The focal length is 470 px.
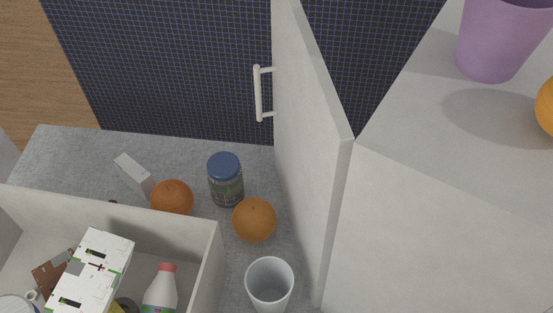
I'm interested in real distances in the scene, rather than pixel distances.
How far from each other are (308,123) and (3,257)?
25.00 inches

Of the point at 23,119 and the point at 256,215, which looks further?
the point at 23,119

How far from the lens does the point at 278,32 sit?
65.0cm

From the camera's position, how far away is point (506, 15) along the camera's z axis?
0.389m

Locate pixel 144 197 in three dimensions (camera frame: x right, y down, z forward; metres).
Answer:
(-0.257, 0.081, 0.912)

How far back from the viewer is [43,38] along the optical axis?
8.218 ft

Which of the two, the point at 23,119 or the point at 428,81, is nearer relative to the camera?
the point at 428,81

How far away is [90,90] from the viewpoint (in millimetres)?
1235

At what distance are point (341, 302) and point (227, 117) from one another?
0.670 metres

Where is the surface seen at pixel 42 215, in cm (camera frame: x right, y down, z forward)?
(-40.1, 10.1, 80.2)

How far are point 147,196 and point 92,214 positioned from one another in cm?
15.7

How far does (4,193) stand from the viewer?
760 millimetres

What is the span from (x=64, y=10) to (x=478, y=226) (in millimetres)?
970

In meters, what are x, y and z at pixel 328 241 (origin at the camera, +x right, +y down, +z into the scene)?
(0.065, 0.107, 0.588)

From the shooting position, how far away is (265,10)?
96.2 cm

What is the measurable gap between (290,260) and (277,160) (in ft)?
0.647

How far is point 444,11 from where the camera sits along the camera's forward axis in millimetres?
530

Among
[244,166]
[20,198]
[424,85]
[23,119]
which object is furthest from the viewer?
[23,119]

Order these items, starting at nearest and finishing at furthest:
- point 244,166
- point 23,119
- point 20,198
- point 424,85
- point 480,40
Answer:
point 480,40
point 424,85
point 20,198
point 244,166
point 23,119

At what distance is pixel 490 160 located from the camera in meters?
0.407

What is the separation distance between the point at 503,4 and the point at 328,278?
42.9cm

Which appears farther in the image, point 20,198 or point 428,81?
point 20,198

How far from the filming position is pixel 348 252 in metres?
0.579
